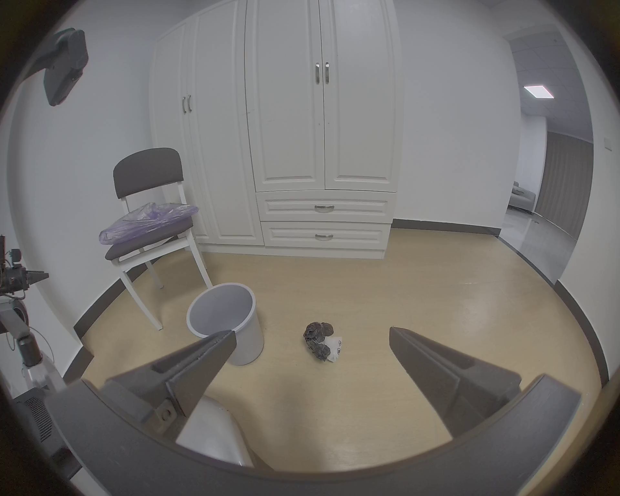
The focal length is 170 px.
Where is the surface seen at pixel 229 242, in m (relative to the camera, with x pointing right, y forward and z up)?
(-0.578, 1.130, 0.044)

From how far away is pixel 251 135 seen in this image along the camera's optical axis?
0.757 meters

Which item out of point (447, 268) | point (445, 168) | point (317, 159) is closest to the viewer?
point (317, 159)

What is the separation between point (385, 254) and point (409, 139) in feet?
3.213

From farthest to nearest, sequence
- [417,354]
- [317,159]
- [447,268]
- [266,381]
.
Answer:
1. [447,268]
2. [317,159]
3. [266,381]
4. [417,354]

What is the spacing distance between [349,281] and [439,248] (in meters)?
0.892

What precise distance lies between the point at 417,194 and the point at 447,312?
3.518 feet

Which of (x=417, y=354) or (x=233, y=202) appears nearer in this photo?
(x=417, y=354)

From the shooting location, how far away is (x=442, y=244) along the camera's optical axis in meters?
1.203

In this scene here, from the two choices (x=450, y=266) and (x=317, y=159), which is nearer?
(x=317, y=159)

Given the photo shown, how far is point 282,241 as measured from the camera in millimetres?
1074

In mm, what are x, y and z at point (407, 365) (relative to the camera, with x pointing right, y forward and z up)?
(51, 69, -61)

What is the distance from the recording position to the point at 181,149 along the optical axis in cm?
80.2

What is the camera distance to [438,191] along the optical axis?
4.094 feet

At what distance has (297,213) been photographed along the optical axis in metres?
0.959

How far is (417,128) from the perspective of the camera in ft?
3.374

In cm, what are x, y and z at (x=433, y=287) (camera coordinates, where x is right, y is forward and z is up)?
(69.3, 79.8, -22.1)

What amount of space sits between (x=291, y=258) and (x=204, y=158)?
851 millimetres

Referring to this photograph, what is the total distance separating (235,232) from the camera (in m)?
1.082

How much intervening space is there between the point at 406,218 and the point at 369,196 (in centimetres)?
82.6

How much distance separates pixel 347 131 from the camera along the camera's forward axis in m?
0.705

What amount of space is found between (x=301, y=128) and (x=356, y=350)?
1.018 m

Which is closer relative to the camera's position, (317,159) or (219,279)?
(317,159)
